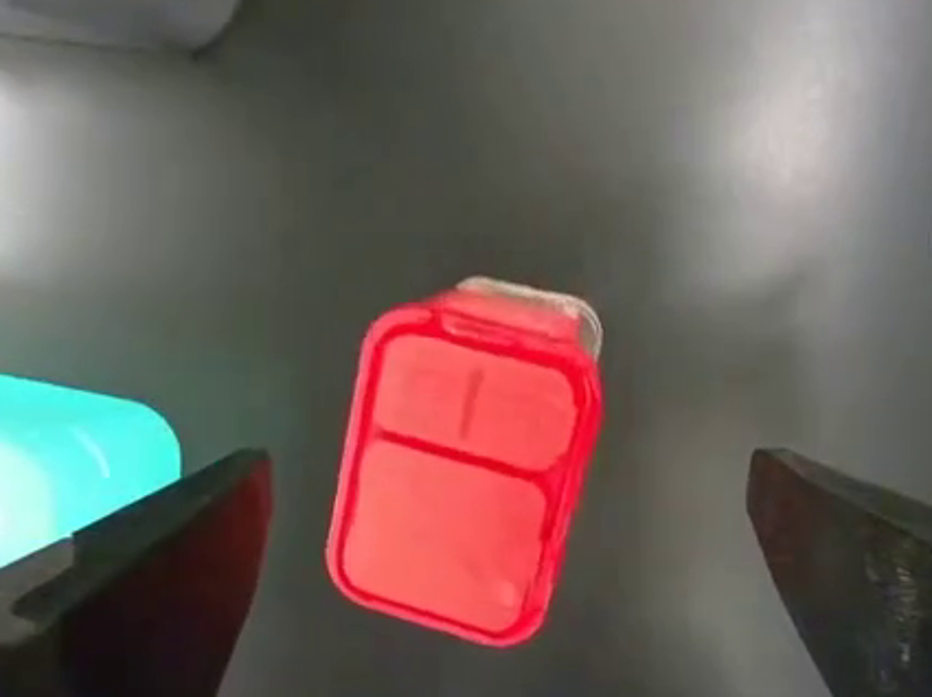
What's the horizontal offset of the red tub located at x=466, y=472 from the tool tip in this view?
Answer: 0.7 centimeters left.
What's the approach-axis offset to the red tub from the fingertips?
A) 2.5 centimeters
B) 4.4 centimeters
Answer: A) 2.5 centimeters
